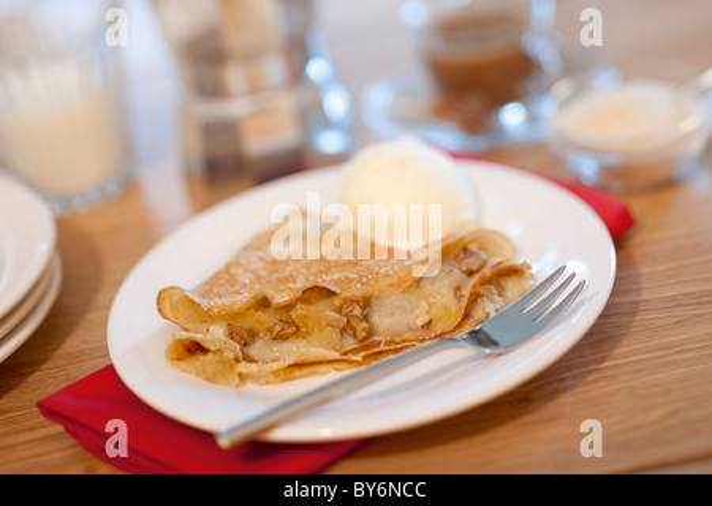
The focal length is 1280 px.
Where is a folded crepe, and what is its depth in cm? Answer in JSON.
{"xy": [334, 309], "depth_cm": 58.9}
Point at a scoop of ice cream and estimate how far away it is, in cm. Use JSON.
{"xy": [410, 192], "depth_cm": 66.6}
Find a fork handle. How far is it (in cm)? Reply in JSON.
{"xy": [326, 392], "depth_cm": 51.5}
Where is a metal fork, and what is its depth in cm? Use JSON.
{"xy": [478, 336], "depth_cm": 54.9}
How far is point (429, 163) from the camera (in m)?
0.675
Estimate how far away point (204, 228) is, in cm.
67.9
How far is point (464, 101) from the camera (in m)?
0.833
